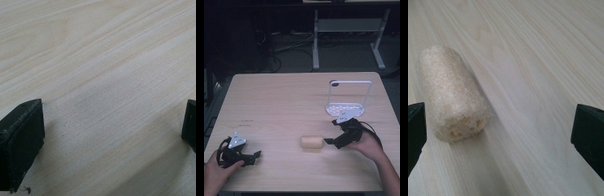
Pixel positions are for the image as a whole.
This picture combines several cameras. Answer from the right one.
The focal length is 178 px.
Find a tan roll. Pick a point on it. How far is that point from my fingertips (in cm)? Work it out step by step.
Where the fingertips would meet: pixel (495, 111), depth ~ 11.2 cm
Tan roll: pixel (451, 97), depth ~ 13.0 cm
Forward = object depth - fingertip depth = 13.0 - 11.2 = 1.8 cm
Right of the fingertips ~ -3.0 cm
Down from the fingertips ~ -0.9 cm
Distance = sqrt(forward**2 + right**2 + down**2) = sqrt(1.8**2 + (-3.0)**2 + (-0.9)**2) = 3.6 cm
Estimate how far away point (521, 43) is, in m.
0.229
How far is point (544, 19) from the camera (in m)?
0.255
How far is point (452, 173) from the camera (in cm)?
15.0
